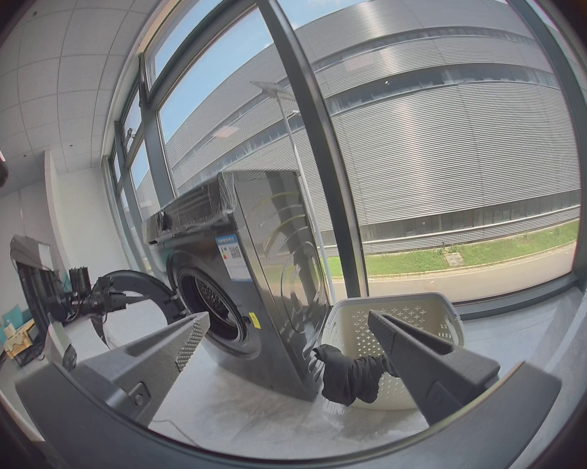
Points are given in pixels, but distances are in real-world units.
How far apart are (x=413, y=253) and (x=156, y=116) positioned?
7.895 ft

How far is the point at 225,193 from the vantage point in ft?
1.055

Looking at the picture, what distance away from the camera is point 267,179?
0.456m

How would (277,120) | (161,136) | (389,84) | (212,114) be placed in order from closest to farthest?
(389,84)
(277,120)
(212,114)
(161,136)

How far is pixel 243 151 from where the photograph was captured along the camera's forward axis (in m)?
0.874

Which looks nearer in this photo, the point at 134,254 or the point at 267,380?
the point at 267,380

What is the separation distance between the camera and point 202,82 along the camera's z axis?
34.39 inches

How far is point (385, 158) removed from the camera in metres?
0.595

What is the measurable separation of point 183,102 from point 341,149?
1.378 meters

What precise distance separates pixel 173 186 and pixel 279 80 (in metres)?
1.326

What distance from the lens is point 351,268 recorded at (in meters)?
0.683

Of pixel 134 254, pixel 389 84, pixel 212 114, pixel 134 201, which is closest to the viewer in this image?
pixel 389 84

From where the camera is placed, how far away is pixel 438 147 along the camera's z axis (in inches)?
19.14

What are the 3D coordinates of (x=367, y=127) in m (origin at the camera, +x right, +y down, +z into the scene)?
(0.301, -0.427, 0.586)

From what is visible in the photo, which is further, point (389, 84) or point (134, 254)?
point (134, 254)

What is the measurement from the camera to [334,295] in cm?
82.4

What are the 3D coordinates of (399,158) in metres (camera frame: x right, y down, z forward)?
(0.415, -0.295, 0.571)

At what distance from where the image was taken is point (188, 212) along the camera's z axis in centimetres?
37.4

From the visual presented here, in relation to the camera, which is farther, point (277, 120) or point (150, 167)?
point (150, 167)

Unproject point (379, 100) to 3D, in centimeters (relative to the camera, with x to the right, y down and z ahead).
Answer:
(35.4, -54.1, 53.4)

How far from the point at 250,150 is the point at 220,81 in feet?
1.940

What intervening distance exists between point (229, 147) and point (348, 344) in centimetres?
117.6

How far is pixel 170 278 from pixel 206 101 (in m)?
1.152
